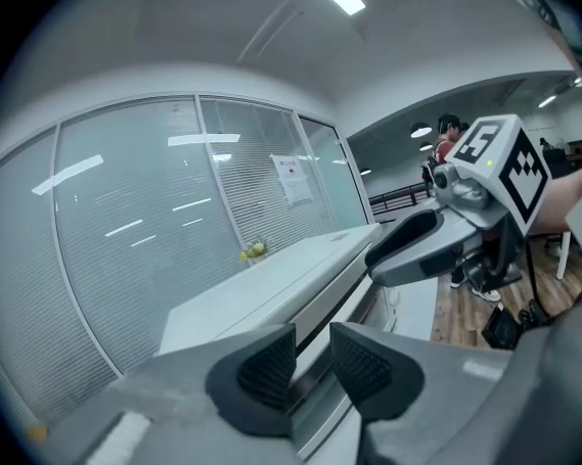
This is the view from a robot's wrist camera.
Q: Determine whether the spot at (389,131) is positioned at a distance of less than 6 m from the camera.
A: yes
Q: How much farther from the viewer is the spot at (347,188) than the spot at (272,231)? No need to be exact.
A: 0.9 m
Q: If I drew a straight line from the spot at (389,131) to the spot at (272,231), how long would it be? No need to be exact.
A: 3.7 m
Q: What distance separates the spot at (185,286) from the camera? No need to be exact.
A: 0.8 m
Q: How far into the scene is the spot at (235,176), counting from the camera? No need to be exact.
A: 1.1 m
